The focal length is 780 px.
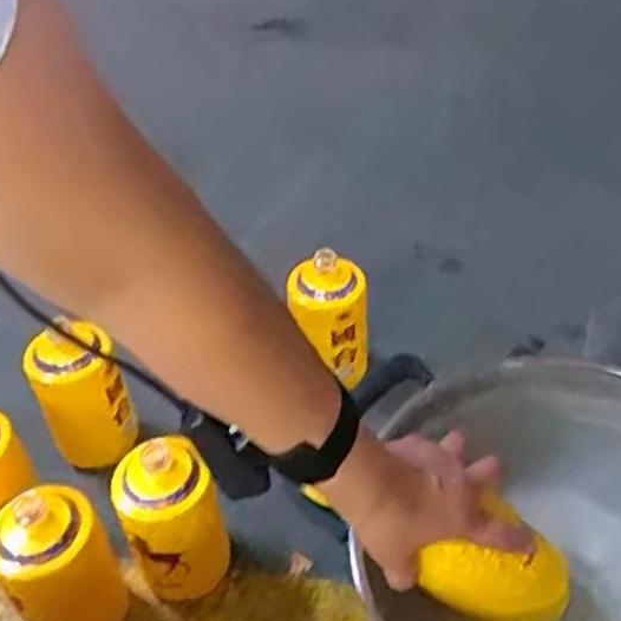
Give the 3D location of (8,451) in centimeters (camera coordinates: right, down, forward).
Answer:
(-28.7, 13.4, 75.5)

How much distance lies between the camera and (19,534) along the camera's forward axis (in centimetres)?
64.2

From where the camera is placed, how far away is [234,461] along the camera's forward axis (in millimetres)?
466

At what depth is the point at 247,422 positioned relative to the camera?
0.413 m

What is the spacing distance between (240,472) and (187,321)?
15.1cm

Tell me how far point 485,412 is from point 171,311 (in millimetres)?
466

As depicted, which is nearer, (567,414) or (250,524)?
(567,414)

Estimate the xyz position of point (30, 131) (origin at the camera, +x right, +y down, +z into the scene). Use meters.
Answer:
(-0.101, -0.065, 0.283)

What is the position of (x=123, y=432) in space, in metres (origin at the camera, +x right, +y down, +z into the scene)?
(-0.206, 0.134, 0.867)

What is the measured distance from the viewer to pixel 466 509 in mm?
547

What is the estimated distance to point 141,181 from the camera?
0.303 m

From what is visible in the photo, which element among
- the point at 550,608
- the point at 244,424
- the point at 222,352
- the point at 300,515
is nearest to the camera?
the point at 222,352

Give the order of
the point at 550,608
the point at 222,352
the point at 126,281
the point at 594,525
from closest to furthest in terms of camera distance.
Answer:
the point at 126,281
the point at 222,352
the point at 550,608
the point at 594,525

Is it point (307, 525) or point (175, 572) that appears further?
point (307, 525)

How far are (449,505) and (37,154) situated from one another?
375 mm

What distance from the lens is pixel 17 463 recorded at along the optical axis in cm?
75.8

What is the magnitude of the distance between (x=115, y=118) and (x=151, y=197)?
33 millimetres

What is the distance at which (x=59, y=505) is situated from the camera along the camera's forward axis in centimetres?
65.9

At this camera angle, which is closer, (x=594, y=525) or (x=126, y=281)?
(x=126, y=281)

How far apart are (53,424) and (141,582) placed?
0.631 ft

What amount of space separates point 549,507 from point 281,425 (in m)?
0.401

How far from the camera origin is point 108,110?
0.971 ft

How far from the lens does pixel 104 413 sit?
839 millimetres
